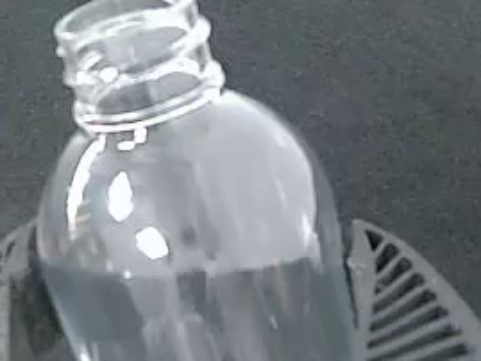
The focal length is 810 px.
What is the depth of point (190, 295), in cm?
11.0
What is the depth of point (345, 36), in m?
0.31
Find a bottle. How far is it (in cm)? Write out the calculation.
Pixel: (192, 263)
Opposite edges: (55, 306), (342, 262)
Apparent size = √((342 − 55)² + (306 − 262)²) = 290 px
Physical size ≈ 4.2 cm
Distance = focal length × physical size / apparent size = 810 × 4.2 / 290 = 11.7 cm
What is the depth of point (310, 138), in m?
0.29
